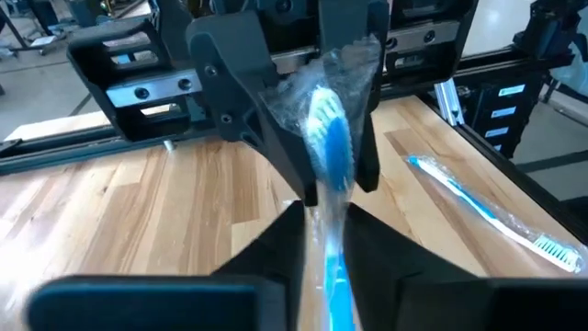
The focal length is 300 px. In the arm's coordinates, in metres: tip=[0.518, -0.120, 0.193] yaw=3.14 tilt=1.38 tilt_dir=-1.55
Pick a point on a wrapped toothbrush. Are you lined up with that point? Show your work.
Wrapped toothbrush: pixel (329, 138)
Spot straight below the gripper: (323, 220)
Error right in the image ≈ 0.004 m
Error up in the image ≈ -0.003 m
Image right, in the arm's axes = (cos(yaw), sin(yaw)) = (cos(3.14), sin(3.14)) = (-1.000, 0.002)
Image up, in the arm's axes = (-sin(yaw), cos(yaw)) = (-0.002, -1.000)
Move = error right × image right + error up × image up = 0.004 × (-1.000, 0.002) + (-0.003) × (-0.002, -1.000) = (-0.004, 0.003) m
New position = tip + move = (0.518, -0.120) + (-0.004, 0.003) = (0.514, -0.117) m
Distance to move = √((-0.004)² + 0.003²) = 0.005 m
Lined up (within 0.02 m)? 0.005 < 0.02, so yes
